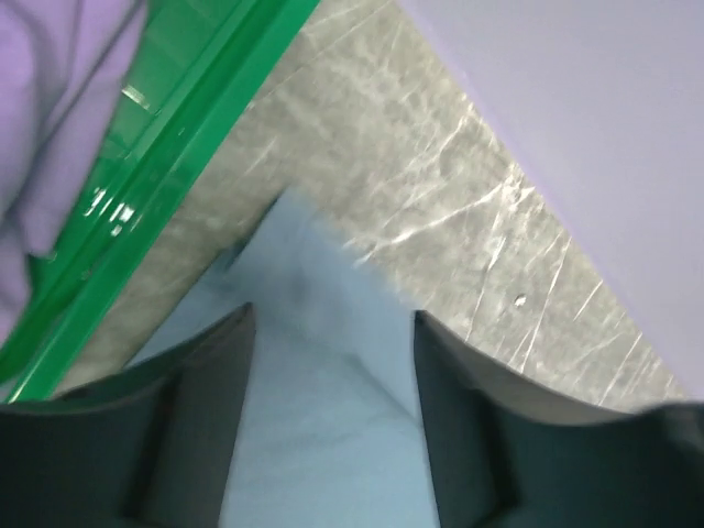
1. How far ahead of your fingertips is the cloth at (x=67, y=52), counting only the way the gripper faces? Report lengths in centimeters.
~8.4 centimeters
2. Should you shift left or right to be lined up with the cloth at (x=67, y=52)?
left
